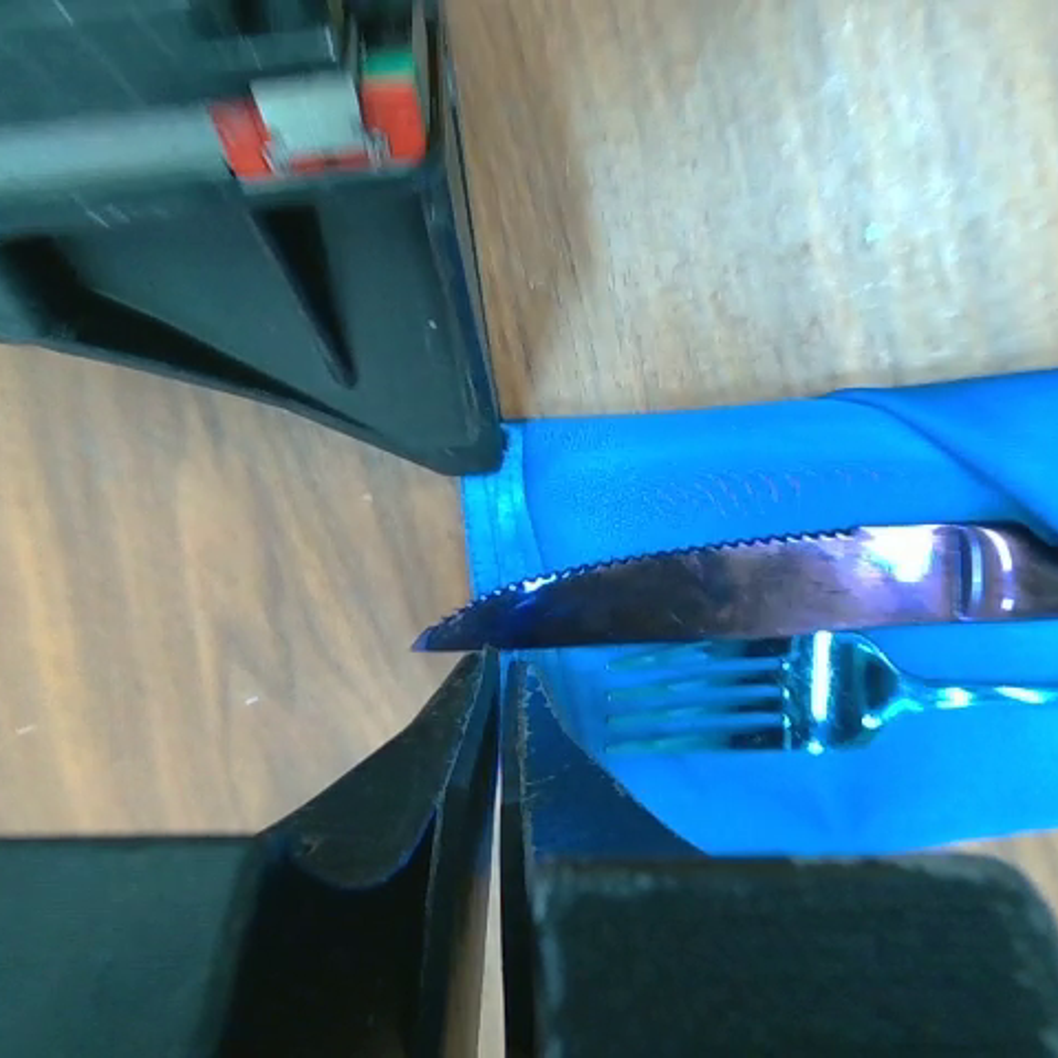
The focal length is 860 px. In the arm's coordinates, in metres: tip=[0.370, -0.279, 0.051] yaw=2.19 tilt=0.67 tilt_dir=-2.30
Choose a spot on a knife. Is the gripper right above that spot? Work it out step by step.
Knife: pixel (871, 574)
Spot straight below the gripper: (521, 645)
Offset right in the image ~ 0.064 m
Offset up in the image ~ 0.016 m
Image right, in the arm's axes = (cos(yaw), sin(yaw)) = (cos(2.19), sin(2.19)) = (-0.580, 0.814)
Image up, in the arm's axes = (-sin(yaw), cos(yaw)) = (-0.814, -0.580)
Move = offset right * image right + offset up * image up = 0.064 * (-0.580, 0.814) + 0.016 * (-0.814, -0.580) = (-0.050, 0.043) m
New position = tip + move = (0.370, -0.279) + (-0.050, 0.043) = (0.320, -0.236) m
Distance to move = sqrt((-0.050)**2 + 0.043**2) = 0.066 m
Lined up (within 0.02 m)? 0.066 >= 0.02, so no
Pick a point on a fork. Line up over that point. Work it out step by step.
Fork: pixel (816, 693)
Spot straight below the gripper: (521, 645)
Offset right in the image ~ 0.056 m
Offset up in the image ~ -0.008 m
Image right, in the arm's axes = (cos(yaw), sin(yaw)) = (cos(2.19), sin(2.19)) = (-0.580, 0.814)
Image up, in the arm's axes = (-sin(yaw), cos(yaw)) = (-0.814, -0.580)
Move = offset right * image right + offset up * image up = 0.056 * (-0.580, 0.814) + (-0.008) * (-0.814, -0.580) = (-0.026, 0.050) m
New position = tip + move = (0.370, -0.279) + (-0.026, 0.050) = (0.344, -0.229) m
Distance to move = sqrt((-0.026)**2 + 0.050**2) = 0.056 m
Lined up before the move (within 0.02 m)? 0.056 >= 0.02, so no
